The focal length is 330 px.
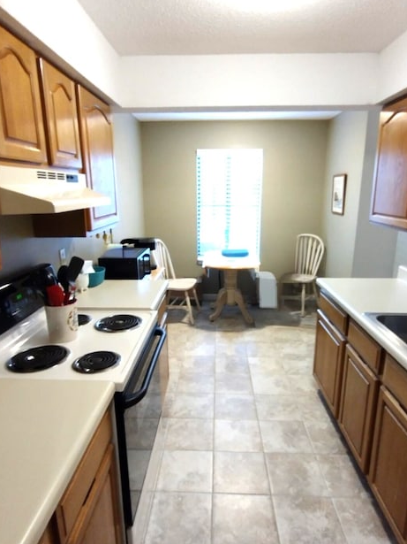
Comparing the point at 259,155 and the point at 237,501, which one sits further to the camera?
the point at 259,155

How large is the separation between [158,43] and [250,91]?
606 millimetres

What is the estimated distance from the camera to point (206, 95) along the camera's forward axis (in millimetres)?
2095

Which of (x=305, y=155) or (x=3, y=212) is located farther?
(x=305, y=155)

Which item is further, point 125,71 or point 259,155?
point 259,155

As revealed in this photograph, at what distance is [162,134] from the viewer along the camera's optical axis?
430 cm

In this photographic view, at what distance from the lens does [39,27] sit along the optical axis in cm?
121

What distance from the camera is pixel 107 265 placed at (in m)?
2.48

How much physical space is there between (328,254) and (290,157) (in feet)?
4.32

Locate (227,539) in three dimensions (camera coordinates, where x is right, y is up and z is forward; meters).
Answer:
(0.11, -1.19, 1.50)

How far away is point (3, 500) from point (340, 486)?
1.68m

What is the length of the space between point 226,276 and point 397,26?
266cm

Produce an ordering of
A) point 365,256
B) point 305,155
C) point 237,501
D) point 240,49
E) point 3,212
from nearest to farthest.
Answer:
1. point 3,212
2. point 237,501
3. point 240,49
4. point 365,256
5. point 305,155

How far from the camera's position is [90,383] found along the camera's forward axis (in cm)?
113

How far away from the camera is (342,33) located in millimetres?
1801

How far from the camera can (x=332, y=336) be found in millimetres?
2121

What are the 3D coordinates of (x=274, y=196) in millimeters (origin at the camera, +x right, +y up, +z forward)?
(925, 985, 4408)

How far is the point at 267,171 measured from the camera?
4.34 m

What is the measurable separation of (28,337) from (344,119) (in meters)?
3.72

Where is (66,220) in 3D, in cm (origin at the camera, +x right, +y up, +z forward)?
(-71, 26, 173)

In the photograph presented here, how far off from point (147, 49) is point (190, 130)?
7.55 feet

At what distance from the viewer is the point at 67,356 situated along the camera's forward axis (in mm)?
1346

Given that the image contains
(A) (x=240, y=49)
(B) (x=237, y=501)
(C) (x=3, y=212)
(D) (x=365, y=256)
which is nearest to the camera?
(C) (x=3, y=212)
